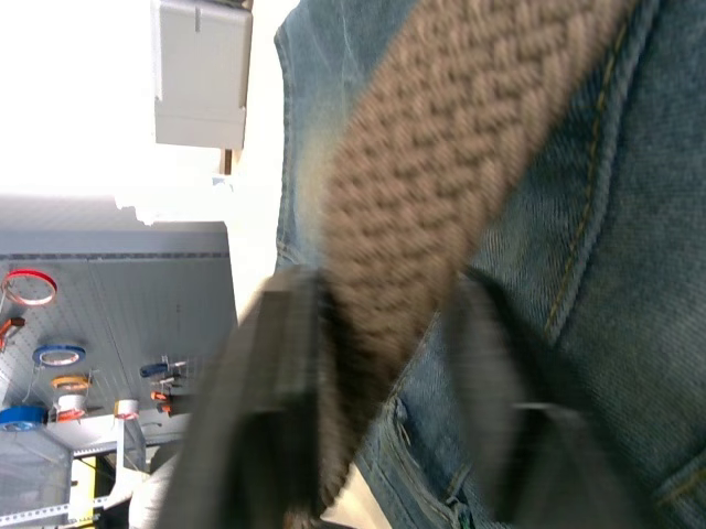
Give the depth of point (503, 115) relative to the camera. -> Roughly 6.8cm from the viewpoint.
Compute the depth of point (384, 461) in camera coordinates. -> I'd say 22.5cm.
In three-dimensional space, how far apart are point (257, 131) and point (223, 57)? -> Roughly 10.0cm in a straight line.
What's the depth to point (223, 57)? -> I'd estimate 55.6cm.
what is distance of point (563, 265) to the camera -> Approximately 10.6cm.
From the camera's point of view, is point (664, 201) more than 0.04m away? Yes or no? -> Yes
